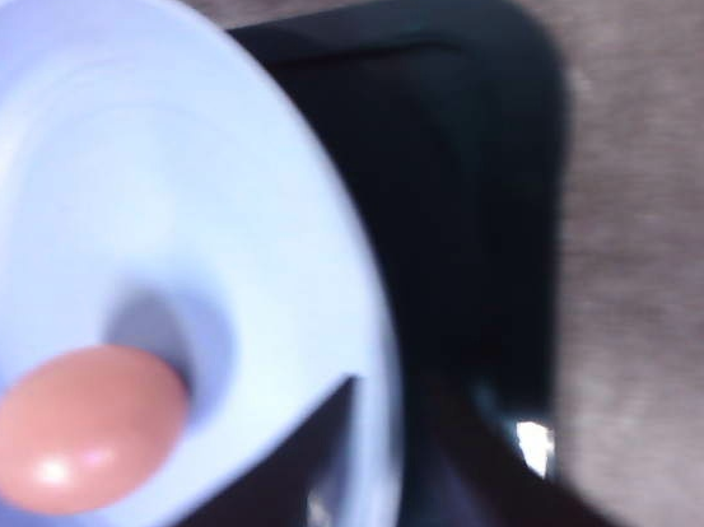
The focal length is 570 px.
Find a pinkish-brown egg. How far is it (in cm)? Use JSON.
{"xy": [79, 425], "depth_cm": 14.6}
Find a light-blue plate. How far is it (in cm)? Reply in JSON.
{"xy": [162, 138], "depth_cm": 15.3}
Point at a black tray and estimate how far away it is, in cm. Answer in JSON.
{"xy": [480, 177], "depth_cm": 12.1}
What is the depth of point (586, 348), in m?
0.12
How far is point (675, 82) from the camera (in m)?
0.11
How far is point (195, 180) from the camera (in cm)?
15.1
